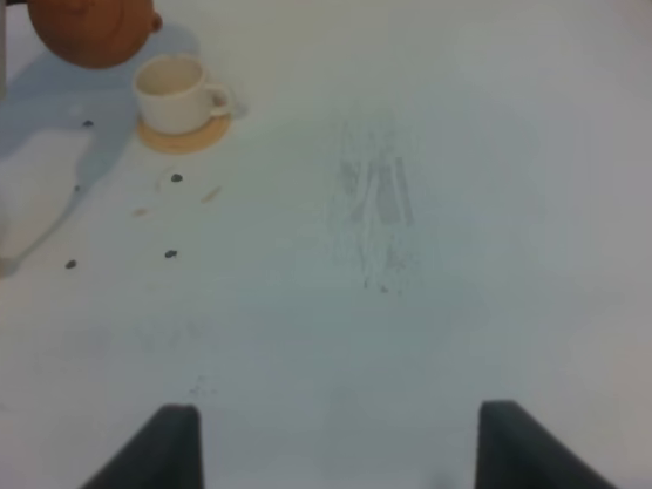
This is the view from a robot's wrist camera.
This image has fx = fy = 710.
Input: Can you see whether the surface at [520, 332] or the surface at [113, 210] is farther from the camera?
Output: the surface at [113, 210]
Input: Would the surface at [426, 11] be more than 1000 mm from the camera in this shot?
Output: no
Input: Would the surface at [60, 484] be more than 200 mm from the camera in this shot?
Output: yes
Input: which one is more distant the surface at [632, 406] or the surface at [174, 0]
Output: the surface at [174, 0]
Input: Depth to the surface at [289, 362], please. In millimetres, please.
Output: around 412 mm
Input: The surface at [426, 11] from the surface at [520, 332], distance, in millimetres?
Output: around 345 mm
